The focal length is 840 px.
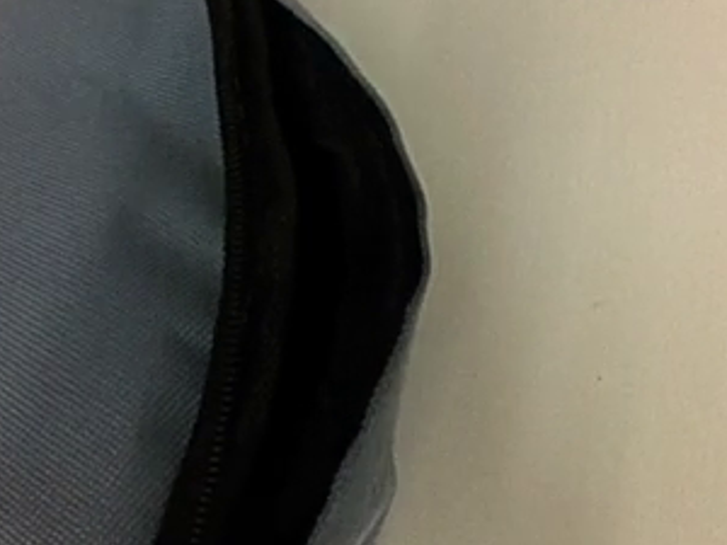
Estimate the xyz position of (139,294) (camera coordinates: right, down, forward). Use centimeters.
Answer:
(-4.5, 0.5, 16.3)

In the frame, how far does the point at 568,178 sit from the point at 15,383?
191 millimetres

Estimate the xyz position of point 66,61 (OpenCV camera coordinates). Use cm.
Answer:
(-7.0, -4.9, 18.3)

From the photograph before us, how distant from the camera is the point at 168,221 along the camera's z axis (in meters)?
0.169

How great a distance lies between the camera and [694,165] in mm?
274

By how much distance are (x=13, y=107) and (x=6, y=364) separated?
62mm

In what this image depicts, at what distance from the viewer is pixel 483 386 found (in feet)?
0.822

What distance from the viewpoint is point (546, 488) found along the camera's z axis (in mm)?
237

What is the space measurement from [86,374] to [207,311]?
0.027 meters

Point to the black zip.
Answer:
[231,250]

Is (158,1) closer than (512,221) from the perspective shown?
Yes

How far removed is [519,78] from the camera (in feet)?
0.957

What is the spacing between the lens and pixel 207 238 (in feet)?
0.552

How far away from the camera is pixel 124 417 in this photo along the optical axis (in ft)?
0.504

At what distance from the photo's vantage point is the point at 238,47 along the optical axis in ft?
0.599

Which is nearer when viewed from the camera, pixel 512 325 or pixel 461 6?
pixel 512 325

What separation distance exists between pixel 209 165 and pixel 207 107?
0.048 ft
